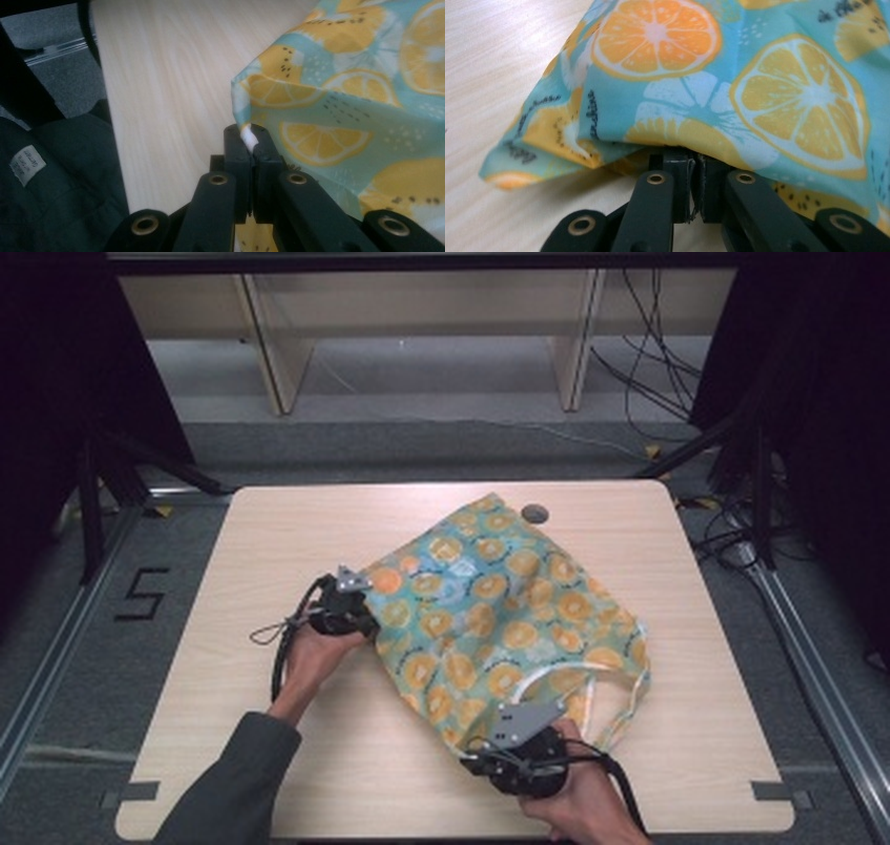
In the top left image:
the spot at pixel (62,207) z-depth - 22 cm
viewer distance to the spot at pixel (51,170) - 23 cm
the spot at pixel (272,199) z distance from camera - 8 cm
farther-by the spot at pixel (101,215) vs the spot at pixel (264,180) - 15 cm
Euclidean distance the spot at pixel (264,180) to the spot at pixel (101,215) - 21 cm
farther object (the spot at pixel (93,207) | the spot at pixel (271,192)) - The spot at pixel (93,207)
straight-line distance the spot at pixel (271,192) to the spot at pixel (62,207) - 23 cm
